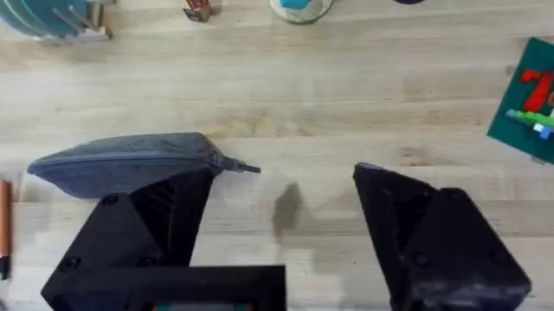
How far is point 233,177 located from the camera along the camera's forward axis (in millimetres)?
447

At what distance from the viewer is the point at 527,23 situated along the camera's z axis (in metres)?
0.449

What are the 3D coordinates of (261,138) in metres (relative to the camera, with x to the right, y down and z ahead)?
(-0.027, -0.018, 0.454)

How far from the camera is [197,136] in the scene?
1.443ft

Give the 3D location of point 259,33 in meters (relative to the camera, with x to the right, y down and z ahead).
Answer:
(-0.034, -0.184, 0.493)

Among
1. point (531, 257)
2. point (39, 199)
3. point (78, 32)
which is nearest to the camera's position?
point (531, 257)

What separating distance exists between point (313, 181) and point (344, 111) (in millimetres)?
111

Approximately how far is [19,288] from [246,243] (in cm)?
33.0

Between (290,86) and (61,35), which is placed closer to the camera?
(290,86)

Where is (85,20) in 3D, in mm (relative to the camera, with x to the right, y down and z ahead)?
(-304, -204, 490)

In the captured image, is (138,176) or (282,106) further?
(282,106)

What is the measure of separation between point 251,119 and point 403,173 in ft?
0.735

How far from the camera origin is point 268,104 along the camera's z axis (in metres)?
0.465

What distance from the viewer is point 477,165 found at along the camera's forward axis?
414mm

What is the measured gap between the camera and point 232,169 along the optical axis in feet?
1.402

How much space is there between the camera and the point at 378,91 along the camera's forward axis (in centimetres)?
45.1

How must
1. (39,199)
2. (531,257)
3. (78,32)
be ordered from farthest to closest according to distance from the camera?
(78,32) → (39,199) → (531,257)

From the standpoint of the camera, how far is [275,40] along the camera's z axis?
48.7cm

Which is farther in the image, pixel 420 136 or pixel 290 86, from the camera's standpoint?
pixel 290 86

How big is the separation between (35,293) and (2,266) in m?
0.063

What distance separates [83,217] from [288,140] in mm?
318

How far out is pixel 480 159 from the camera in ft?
1.361

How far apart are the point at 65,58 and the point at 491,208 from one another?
0.675 metres
